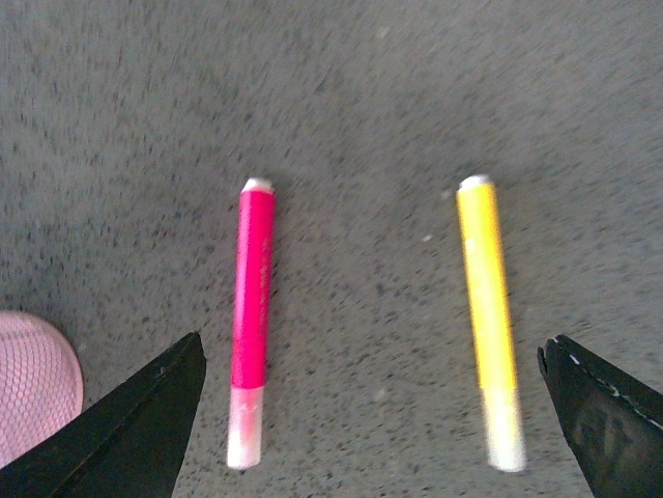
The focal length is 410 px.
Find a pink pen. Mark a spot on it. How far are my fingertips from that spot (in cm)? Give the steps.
Where the fingertips would meet: pixel (363, 346), depth ~ 10.0 cm
Pink pen: pixel (256, 199), depth ~ 19.7 cm
Ahead = object depth - fingertip depth = 19.7 - 10.0 = 9.7 cm
Right of the fingertips ~ -4.4 cm
Down from the fingertips ~ -4.8 cm
Distance = sqrt(ahead**2 + right**2 + down**2) = sqrt(9.7**2 + (-4.4)**2 + (-4.8)**2) = 11.7 cm
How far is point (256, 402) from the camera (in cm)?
19.1
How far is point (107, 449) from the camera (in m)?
0.066
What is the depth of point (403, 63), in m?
0.213
